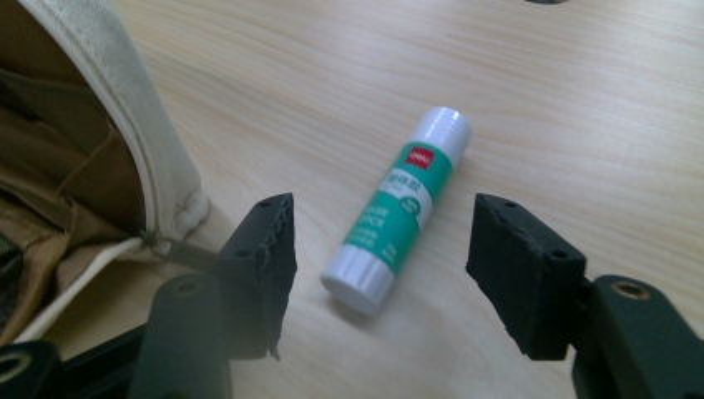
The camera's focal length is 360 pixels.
Is the point at <696, 248> or the point at <264, 17> the nearer one? Answer in JSON.

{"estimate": "point at <696, 248>"}

Distance of the point at <122, 172> from the lens? [mm] A rough figure will do. Answer in JSON.

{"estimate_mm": 121}

how far behind the point at <435, 153>, depth-wise, is the point at <128, 19>? [mm] A rough figure will do. Answer in JSON.

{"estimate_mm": 122}

Checking: how far is the point at <605, 64> from my camera right now? [mm] A rough figure will do. Answer in JSON.

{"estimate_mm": 219}

